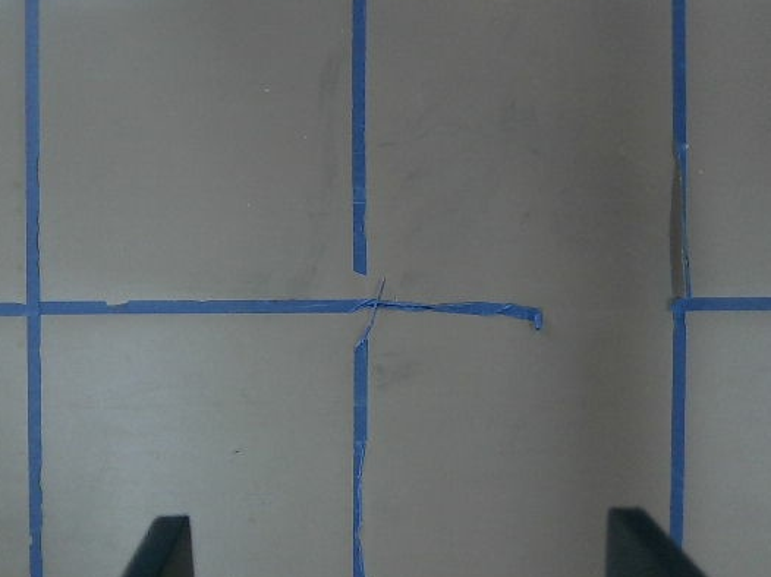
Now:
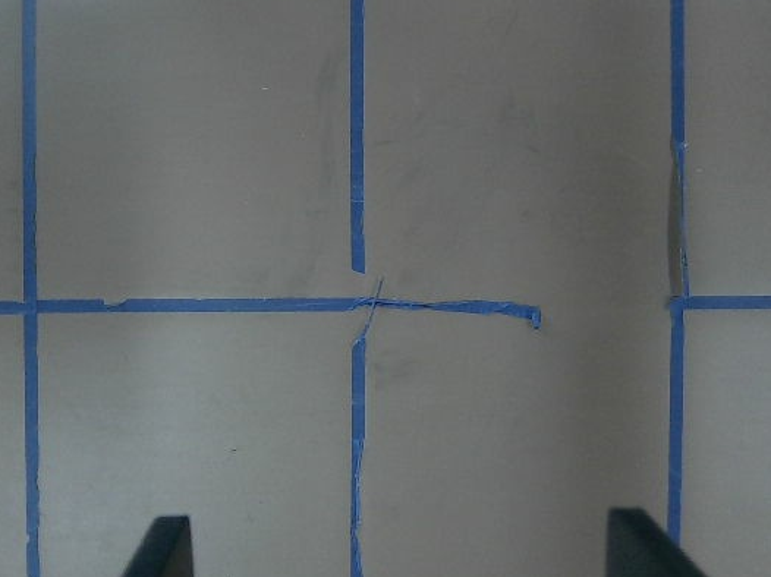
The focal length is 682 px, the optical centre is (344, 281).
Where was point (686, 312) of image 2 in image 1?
[688, 314]
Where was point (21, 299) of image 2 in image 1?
[24, 301]
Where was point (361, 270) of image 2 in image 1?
[363, 271]
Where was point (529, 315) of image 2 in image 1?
[531, 317]
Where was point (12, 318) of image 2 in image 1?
[15, 320]
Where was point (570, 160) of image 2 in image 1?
[572, 161]
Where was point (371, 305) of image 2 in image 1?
[373, 306]
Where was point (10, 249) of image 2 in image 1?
[13, 251]
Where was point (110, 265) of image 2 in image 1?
[113, 267]
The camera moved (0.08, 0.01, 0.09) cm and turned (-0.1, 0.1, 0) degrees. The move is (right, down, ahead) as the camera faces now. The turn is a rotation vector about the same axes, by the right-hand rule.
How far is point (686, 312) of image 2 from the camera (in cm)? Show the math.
Match in image 1: (688, 314)
Lens distortion: small
With the camera's turn undone = (688, 314) rotated by (0.1, -0.1, 0) degrees = (686, 313)
Disparity in y = 313 - 312 = 1 px, too small to triangulate
Estimated depth: about 51.1 cm
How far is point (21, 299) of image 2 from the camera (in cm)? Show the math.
Match in image 1: (24, 301)
Lens distortion: small
With the camera's turn undone = (24, 301) rotated by (0.1, -0.1, 0) degrees = (23, 300)
Disparity in x = 23 - 21 = 2 px, too small to triangulate
Estimated depth: about 51.3 cm
